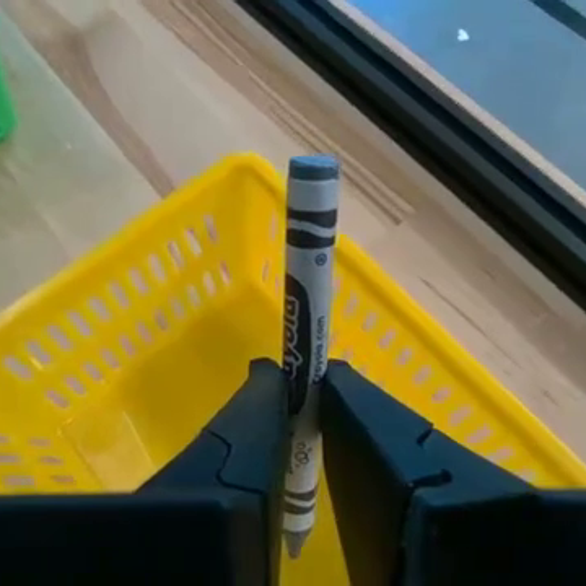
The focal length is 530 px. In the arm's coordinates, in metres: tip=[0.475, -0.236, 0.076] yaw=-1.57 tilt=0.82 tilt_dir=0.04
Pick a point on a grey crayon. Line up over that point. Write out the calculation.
Grey crayon: at (301, 277)
Spot straight below the gripper: (310, 382)
Gap right in the image ≈ -0.003 m
Gap up in the image ≈ 0.010 m
Image right, in the arm's axes = (cos(yaw), sin(yaw)) = (cos(-1.57), sin(-1.57)) = (0.001, -1.000)
Image up, in the arm's axes = (-sin(yaw), cos(yaw)) = (1.000, 0.001)
Move = gap right × image right + gap up × image up = -0.003 × (0.001, -1.000) + 0.010 × (1.000, 0.001) = (0.010, 0.003) m
New position = tip + move = (0.475, -0.236) + (0.010, 0.003) = (0.485, -0.233) m
Length of the move = √(0.010² + 0.003²) = 0.010 m
Lined up before the move (within 0.02 m)? 0.010 < 0.02, so yes
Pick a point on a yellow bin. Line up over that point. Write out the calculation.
Yellow bin: at (103, 358)
Spot straight below the gripper: (310, 382)
Gap right in the image ≈ -0.065 m
Gap up in the image ≈ 0.026 m
Image right, in the arm's axes = (cos(yaw), sin(yaw)) = (cos(-1.57), sin(-1.57)) = (0.001, -1.000)
Image up, in the arm's axes = (-sin(yaw), cos(yaw)) = (1.000, 0.001)
Move = gap right × image right + gap up × image up = -0.065 × (0.001, -1.000) + 0.026 × (1.000, 0.001) = (0.026, 0.065) m
New position = tip + move = (0.475, -0.236) + (0.026, 0.065) = (0.501, -0.171) m
Length of the move = √(0.026² + 0.065²) = 0.070 m
Lined up before the move (within 0.02 m)? 0.070 ≥ 0.02, so no
